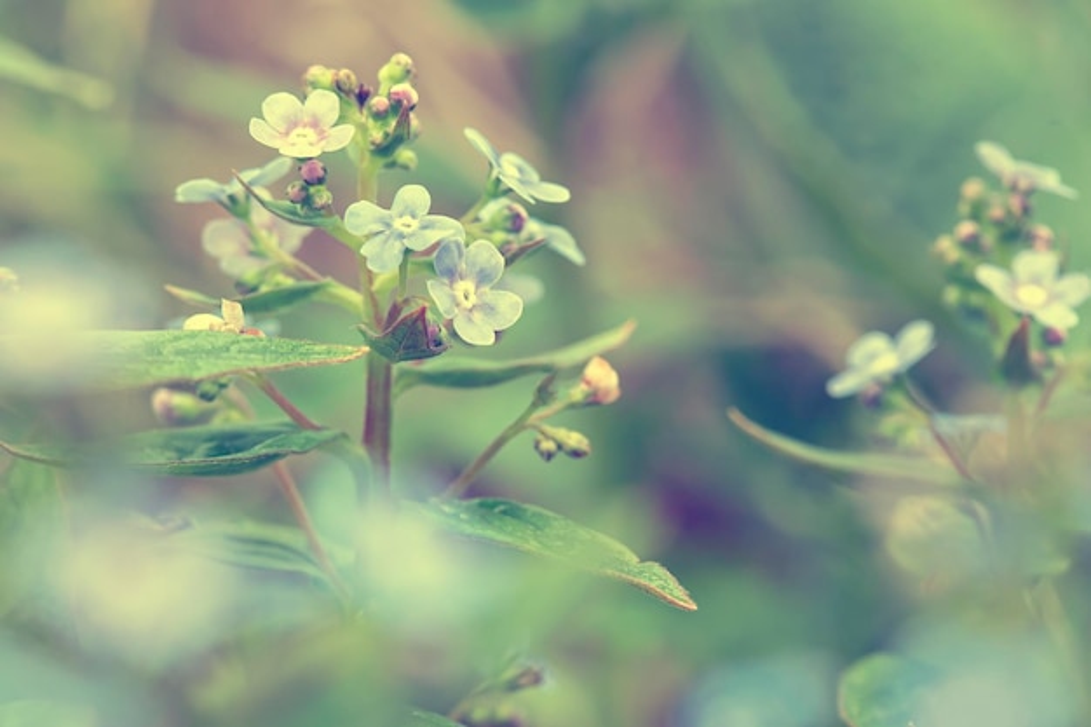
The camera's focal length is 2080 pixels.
The span of the small white flower located at column 882, row 358 along its longest direction is 1.0 cm.
A gripper closing on the plant stem located at column 307, row 525 needs an opening of about 0.1 cm.
The camera is separated from the plant stem located at column 307, row 525 by 15.4 cm.
The small white flower located at column 882, row 358 lies at roughly 17.6 cm from the camera.
In this image, the depth of the green leaf located at column 553, row 541 is roughly 14.0 cm.
